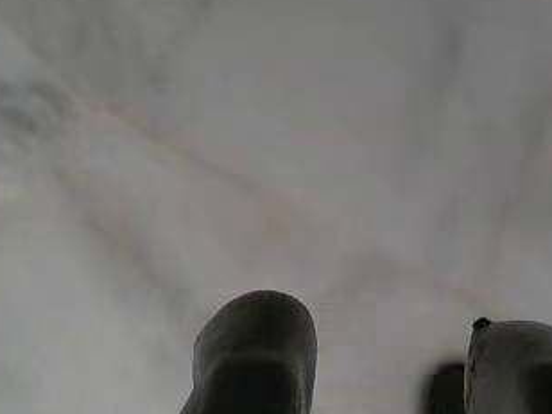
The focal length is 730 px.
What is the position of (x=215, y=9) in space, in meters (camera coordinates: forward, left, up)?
(0.698, 0.055, 0.182)

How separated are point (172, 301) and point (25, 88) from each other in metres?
0.250

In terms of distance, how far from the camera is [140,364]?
680 mm

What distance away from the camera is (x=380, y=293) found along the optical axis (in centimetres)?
65.0

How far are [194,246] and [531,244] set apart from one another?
0.304 m

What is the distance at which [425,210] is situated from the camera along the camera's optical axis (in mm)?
651

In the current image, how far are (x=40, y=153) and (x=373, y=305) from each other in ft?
1.132

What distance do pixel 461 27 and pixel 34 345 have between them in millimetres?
491

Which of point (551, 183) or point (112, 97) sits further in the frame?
point (112, 97)

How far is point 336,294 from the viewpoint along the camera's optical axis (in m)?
0.656

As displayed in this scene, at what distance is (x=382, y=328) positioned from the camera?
64.7 cm

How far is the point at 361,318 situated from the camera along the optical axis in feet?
2.133

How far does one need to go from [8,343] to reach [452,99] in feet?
1.546

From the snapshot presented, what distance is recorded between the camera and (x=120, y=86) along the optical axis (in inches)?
27.80

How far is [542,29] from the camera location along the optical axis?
64.8 cm

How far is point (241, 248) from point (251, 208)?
0.037 meters

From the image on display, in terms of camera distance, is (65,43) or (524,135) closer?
(524,135)

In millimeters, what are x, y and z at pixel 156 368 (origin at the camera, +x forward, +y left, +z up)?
(677, 110, -150)

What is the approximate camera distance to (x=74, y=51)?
0.721 m

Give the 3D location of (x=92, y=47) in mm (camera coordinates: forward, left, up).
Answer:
(717, 173, 150)
